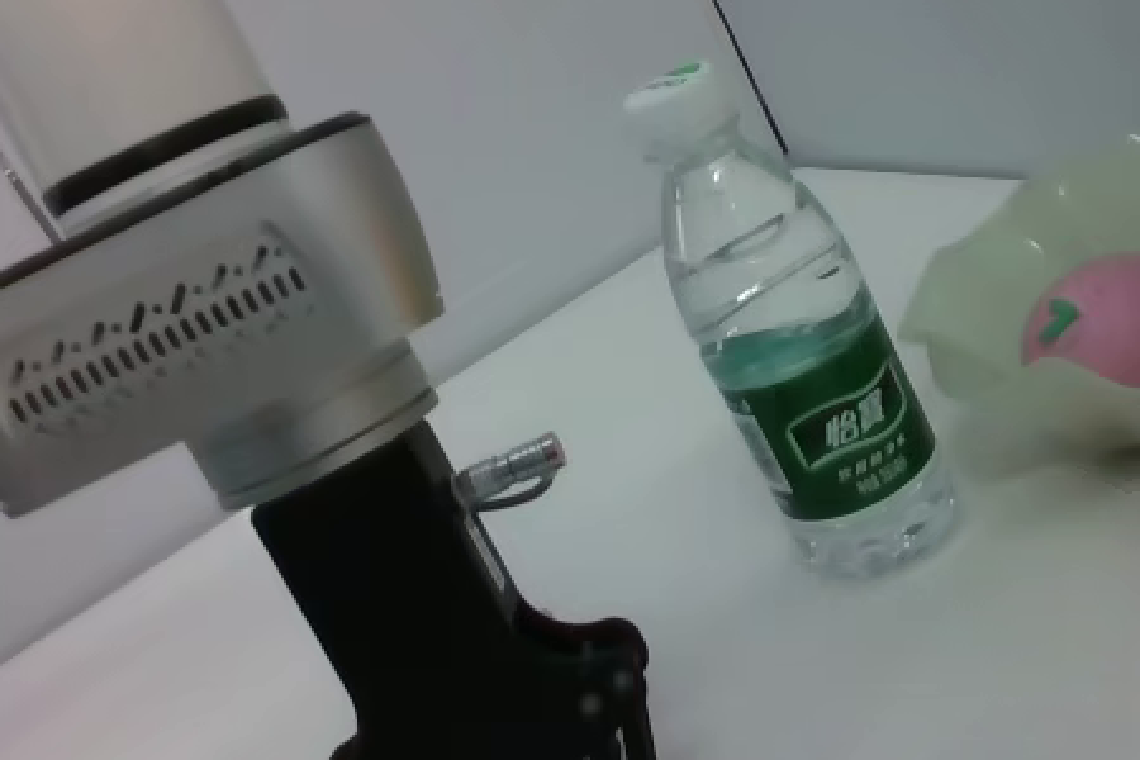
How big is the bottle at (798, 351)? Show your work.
True size ~ 17.9 cm
Endpoints: (661, 77), (903, 560)
Size in the image = sqrt((903 - 661)**2 + (560 - 77)**2) = 540 px
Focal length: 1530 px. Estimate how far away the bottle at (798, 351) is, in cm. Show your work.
Depth = focal length * true size / size in the image = 1530 * 17.9 / 540 = 50.7 cm
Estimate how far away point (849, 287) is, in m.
0.492
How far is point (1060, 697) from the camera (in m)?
0.430
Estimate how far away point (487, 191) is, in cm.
92.3
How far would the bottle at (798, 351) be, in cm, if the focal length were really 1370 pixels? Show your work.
Depth = focal length * true size / size in the image = 1370 * 17.9 / 540 = 45.4 cm
